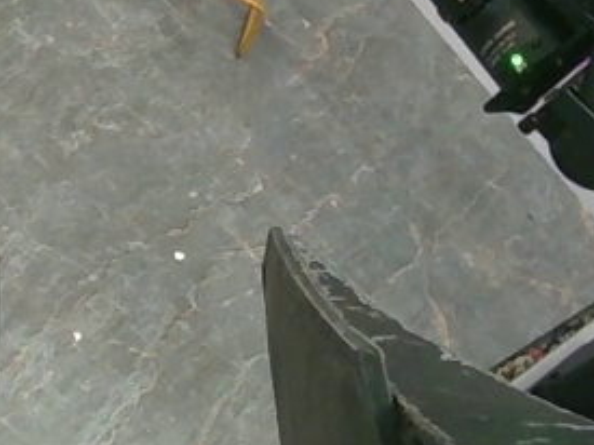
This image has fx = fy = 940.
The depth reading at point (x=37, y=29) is 617 mm.
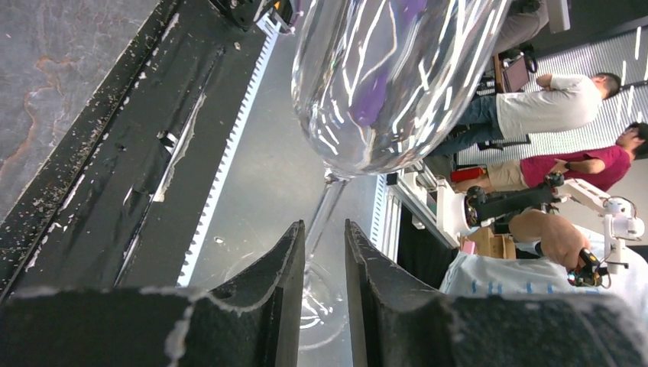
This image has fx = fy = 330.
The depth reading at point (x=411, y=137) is 113 mm.
